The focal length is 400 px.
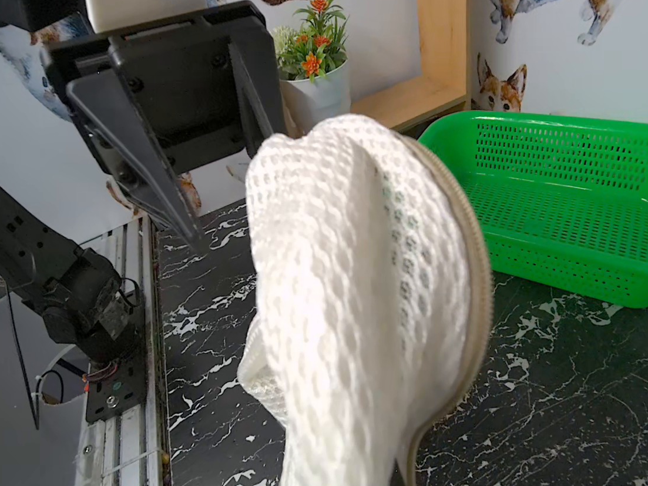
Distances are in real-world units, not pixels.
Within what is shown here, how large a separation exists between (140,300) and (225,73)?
51.8 cm

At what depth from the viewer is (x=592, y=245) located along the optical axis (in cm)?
50.0

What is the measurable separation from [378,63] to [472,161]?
0.992ft

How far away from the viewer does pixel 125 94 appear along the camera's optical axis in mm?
175

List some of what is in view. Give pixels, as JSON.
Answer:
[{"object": "laundry bag", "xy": [363, 278]}]

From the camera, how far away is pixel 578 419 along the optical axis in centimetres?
36.5

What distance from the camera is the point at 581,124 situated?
1.776 ft

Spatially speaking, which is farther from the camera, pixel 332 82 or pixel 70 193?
pixel 70 193

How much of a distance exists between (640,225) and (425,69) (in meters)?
0.51

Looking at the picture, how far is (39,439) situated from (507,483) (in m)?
0.54

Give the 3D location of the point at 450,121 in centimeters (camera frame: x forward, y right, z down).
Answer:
(63.3, 21.1, -18.8)

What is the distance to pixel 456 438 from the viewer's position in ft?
1.26

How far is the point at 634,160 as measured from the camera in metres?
0.52

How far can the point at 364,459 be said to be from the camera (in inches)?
2.51

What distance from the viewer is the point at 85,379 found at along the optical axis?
21.79 inches

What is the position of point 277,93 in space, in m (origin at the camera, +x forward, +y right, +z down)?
(0.202, -0.023, -0.071)

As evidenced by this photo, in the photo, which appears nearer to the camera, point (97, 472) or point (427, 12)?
point (97, 472)

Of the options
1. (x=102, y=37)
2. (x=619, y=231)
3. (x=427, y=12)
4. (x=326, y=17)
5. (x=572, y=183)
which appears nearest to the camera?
(x=102, y=37)
